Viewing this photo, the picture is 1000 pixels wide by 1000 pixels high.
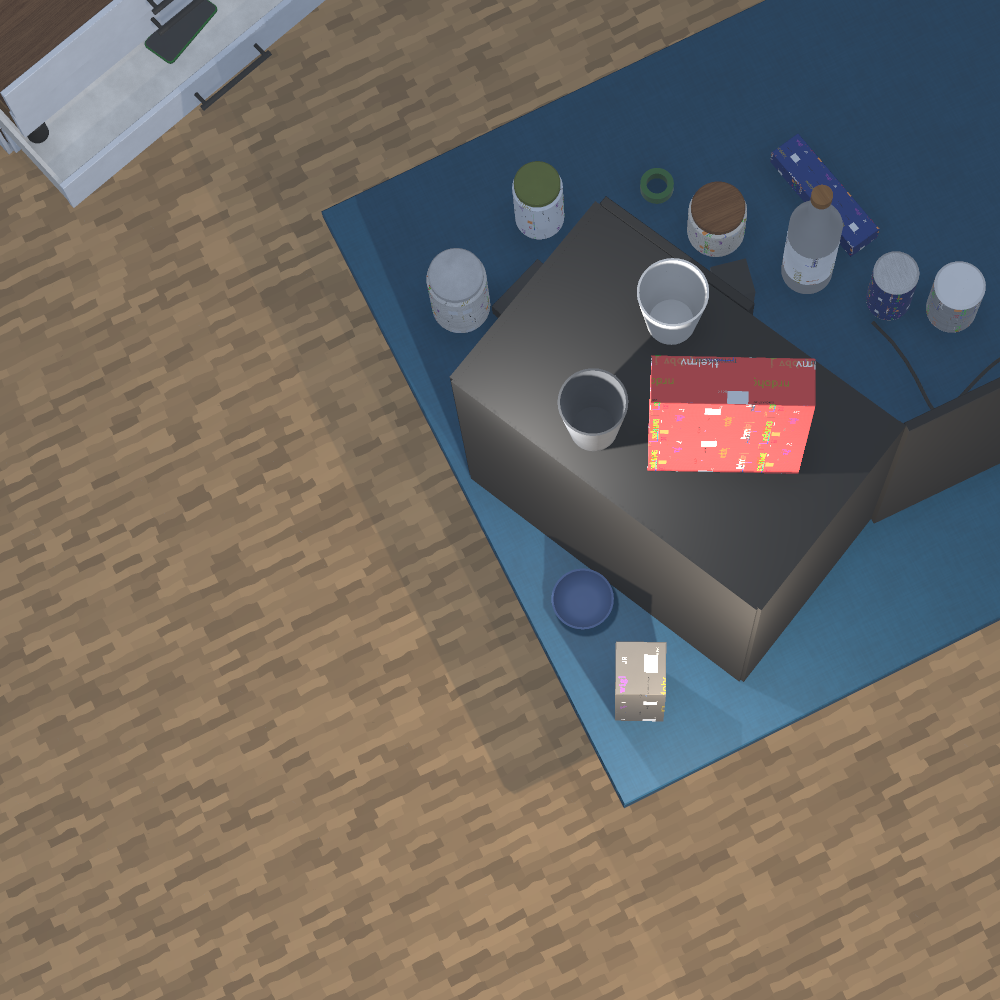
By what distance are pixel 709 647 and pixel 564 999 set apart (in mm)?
998

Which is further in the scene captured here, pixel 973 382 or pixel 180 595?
pixel 180 595

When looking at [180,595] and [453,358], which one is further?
[180,595]

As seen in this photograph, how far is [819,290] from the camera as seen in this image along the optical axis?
3.84 meters

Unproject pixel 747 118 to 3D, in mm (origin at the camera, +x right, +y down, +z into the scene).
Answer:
(376, -579, 3920)

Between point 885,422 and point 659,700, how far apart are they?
51.8 centimetres

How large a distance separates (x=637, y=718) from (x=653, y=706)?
9.8 cm

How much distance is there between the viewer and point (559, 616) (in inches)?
145.86

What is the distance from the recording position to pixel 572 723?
4503 mm

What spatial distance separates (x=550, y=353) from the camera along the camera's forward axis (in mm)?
3342

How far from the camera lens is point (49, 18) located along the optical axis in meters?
4.43

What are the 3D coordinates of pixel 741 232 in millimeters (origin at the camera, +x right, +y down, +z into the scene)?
(356, -394, 3810)

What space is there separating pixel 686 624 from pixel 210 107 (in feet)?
5.65

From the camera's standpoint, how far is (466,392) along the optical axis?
3.33 metres

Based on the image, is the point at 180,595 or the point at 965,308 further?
the point at 180,595

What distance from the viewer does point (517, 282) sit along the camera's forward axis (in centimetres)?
383.4

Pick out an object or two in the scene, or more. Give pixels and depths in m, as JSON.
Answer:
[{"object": "box", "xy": [729, 413], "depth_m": 3.042}]

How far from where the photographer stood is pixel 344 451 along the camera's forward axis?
15.252 ft
